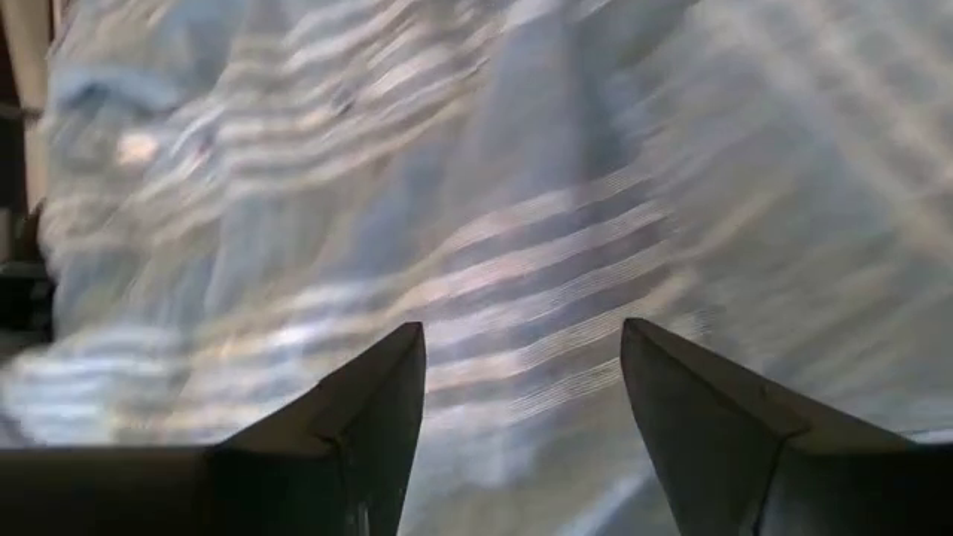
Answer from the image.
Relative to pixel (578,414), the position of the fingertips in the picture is higher.
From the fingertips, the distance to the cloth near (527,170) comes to 0.08 meters.
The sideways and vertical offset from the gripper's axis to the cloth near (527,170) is 0.01 meters to the right and 0.03 meters up.
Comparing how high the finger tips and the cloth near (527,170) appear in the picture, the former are lower.
